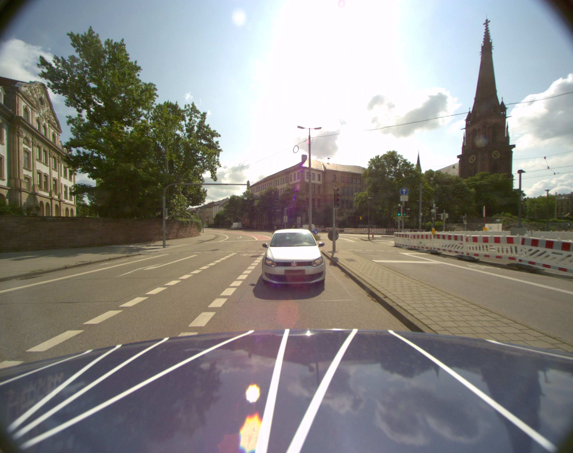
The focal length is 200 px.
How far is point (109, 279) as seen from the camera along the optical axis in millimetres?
6864

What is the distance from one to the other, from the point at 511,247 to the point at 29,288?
16173mm

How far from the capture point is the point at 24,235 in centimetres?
1267

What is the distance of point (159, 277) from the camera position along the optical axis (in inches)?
273

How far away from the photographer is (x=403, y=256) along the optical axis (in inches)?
439

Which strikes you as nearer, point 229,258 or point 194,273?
point 194,273

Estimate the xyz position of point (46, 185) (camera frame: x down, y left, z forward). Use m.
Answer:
(-7.14, 39.82, 33.22)

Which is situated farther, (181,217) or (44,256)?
(181,217)

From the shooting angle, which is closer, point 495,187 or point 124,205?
point 124,205

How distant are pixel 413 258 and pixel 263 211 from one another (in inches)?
2467

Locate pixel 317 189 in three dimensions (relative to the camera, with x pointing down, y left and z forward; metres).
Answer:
(-12.62, -9.79, 65.20)

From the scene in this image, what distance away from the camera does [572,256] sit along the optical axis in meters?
5.69

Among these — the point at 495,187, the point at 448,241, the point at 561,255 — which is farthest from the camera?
the point at 495,187

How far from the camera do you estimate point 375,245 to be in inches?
673

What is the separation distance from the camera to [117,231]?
17282 mm

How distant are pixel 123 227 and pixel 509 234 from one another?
93.6 ft

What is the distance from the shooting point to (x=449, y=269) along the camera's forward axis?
304 inches

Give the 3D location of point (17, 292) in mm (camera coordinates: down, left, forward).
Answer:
(1811, 7702, 5737)

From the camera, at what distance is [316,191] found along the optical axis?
213ft

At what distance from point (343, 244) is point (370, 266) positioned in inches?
396

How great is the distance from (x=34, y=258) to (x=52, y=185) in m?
36.3

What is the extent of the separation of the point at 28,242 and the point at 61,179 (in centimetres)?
3698

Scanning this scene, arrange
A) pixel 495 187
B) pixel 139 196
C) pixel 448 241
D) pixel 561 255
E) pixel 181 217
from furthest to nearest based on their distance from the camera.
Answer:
pixel 495 187
pixel 181 217
pixel 139 196
pixel 448 241
pixel 561 255
